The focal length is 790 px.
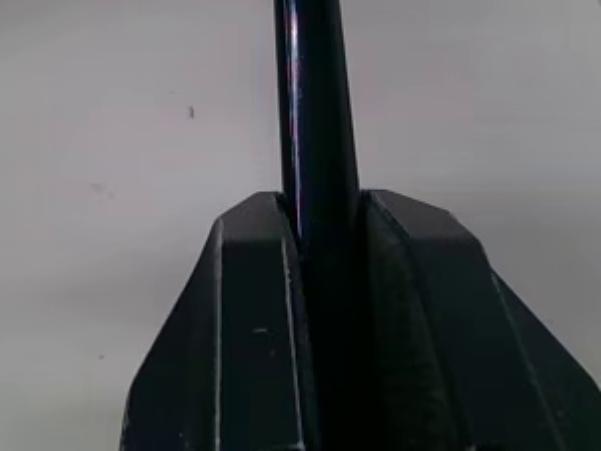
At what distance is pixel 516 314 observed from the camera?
0.072 meters

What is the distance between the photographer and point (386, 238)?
0.082 m

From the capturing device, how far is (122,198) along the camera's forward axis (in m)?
0.211

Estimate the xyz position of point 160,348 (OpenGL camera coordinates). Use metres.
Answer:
(-0.012, -0.011, -0.070)

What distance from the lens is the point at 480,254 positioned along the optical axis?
0.077 metres

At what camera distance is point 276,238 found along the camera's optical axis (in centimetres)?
7.9

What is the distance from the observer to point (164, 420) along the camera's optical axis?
6.3cm

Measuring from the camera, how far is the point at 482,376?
66 mm

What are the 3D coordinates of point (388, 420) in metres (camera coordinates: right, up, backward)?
(0.008, -0.018, -0.077)

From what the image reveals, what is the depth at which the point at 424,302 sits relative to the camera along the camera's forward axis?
71 millimetres

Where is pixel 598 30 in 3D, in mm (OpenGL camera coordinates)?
(96, 64, -265)

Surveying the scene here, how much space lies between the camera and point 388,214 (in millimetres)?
86
